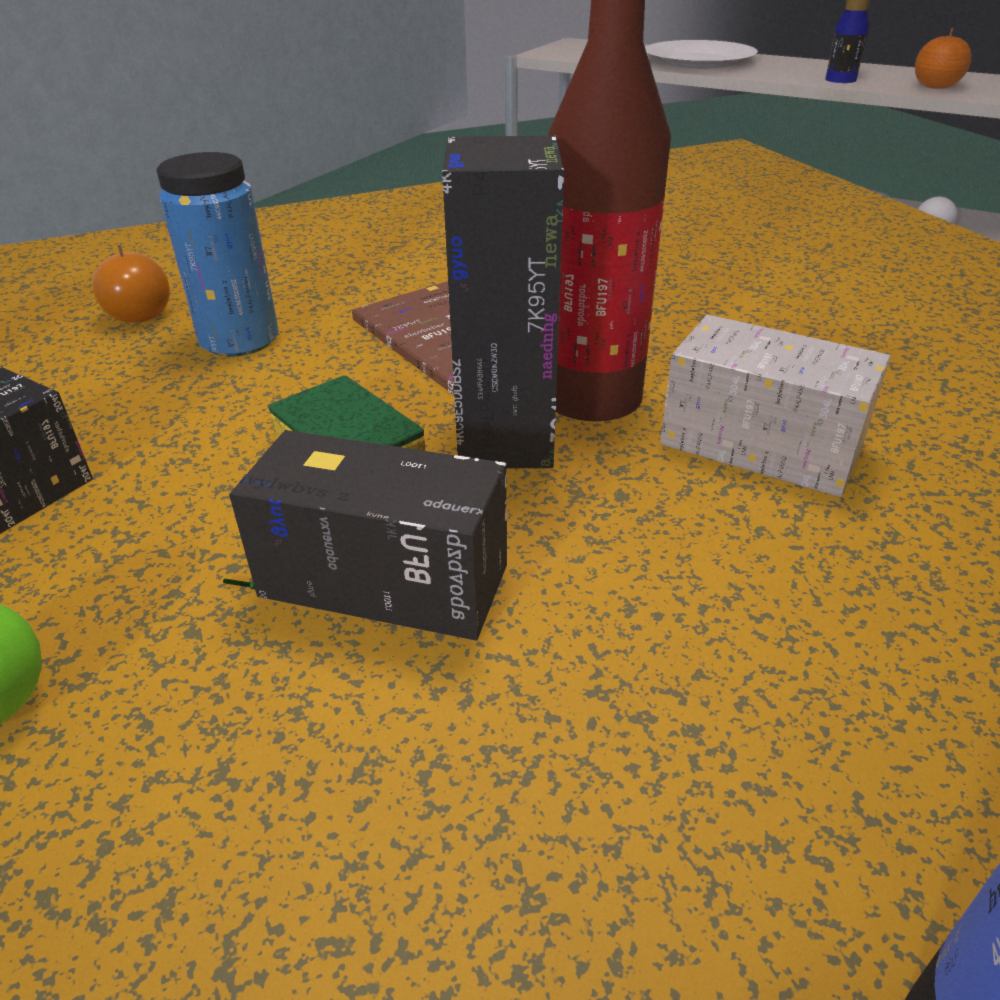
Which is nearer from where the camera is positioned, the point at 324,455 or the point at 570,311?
the point at 324,455

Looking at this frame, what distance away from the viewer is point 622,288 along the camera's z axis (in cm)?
53.1

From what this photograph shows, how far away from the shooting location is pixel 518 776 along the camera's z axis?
365 millimetres

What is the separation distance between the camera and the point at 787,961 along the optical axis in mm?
303

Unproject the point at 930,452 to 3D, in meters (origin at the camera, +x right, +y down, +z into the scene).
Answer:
(0.293, -0.032, 0.557)

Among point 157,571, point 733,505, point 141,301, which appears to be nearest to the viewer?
point 157,571

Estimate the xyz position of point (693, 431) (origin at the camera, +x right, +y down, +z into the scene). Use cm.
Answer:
(12.9, -4.6, 54.8)

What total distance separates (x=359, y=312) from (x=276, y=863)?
1.624ft

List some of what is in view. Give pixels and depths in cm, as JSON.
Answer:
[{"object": "box", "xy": [504, 294], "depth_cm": 47.1}]

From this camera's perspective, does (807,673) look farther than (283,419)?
No

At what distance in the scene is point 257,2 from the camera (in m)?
3.526

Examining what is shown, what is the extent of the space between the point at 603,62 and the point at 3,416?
0.403 meters

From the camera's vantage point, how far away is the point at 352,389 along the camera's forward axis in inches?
22.73

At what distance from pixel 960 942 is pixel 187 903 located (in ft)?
0.896

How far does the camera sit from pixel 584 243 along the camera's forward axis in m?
0.515

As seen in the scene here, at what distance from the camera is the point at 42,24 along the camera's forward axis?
280.5cm

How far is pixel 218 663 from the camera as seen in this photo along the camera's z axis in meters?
0.418

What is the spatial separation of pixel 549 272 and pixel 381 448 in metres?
0.138
